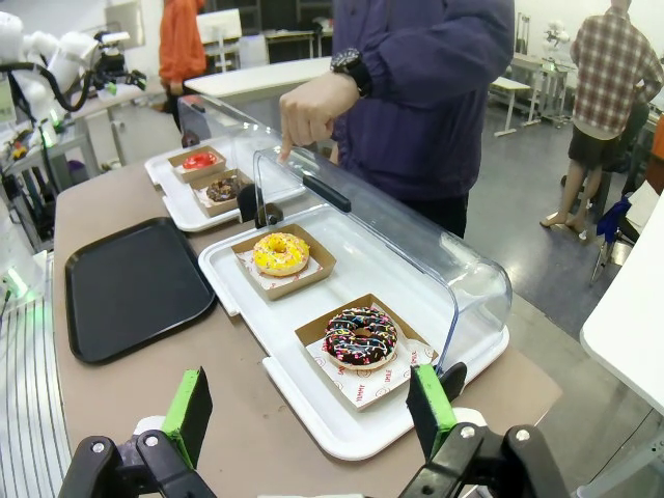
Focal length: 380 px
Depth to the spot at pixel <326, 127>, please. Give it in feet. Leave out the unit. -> 1.6
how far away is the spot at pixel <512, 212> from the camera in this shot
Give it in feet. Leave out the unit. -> 7.5
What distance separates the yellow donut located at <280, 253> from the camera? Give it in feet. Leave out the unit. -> 2.0
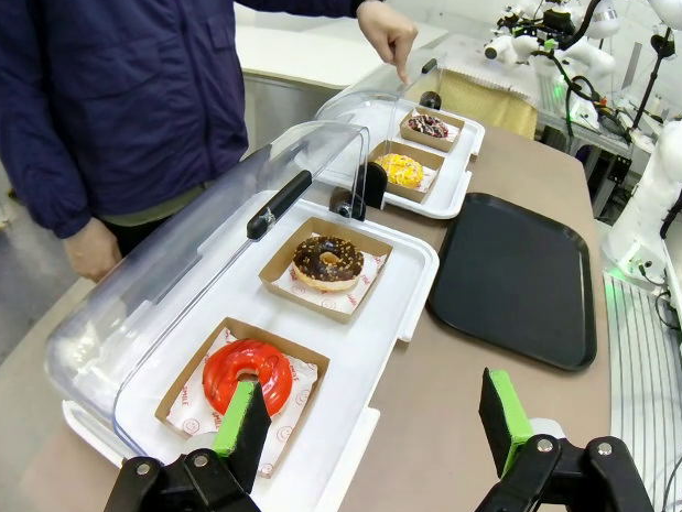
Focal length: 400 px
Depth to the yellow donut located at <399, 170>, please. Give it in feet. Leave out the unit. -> 2.4
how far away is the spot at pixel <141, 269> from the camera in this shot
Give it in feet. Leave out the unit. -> 1.0
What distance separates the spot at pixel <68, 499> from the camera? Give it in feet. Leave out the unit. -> 0.9
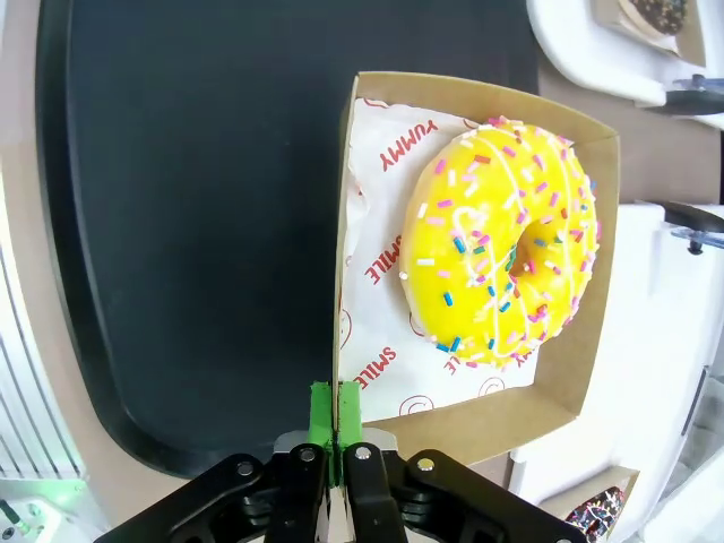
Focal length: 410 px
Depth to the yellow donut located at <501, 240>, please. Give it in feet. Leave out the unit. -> 0.4
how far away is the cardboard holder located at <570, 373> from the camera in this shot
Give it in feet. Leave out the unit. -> 0.6
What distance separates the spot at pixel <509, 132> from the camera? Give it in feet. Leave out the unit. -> 0.4
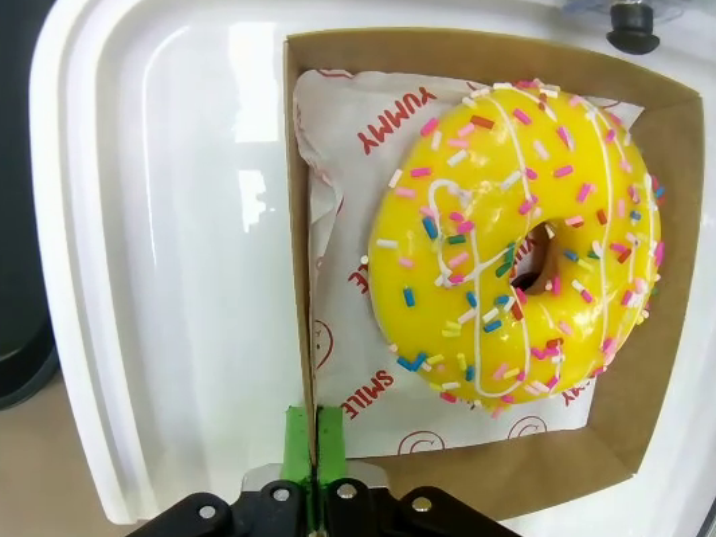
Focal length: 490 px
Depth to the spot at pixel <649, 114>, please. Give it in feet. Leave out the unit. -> 0.5
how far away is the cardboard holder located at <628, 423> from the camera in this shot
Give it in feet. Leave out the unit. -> 0.5
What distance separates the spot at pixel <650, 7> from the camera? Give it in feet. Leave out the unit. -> 0.3
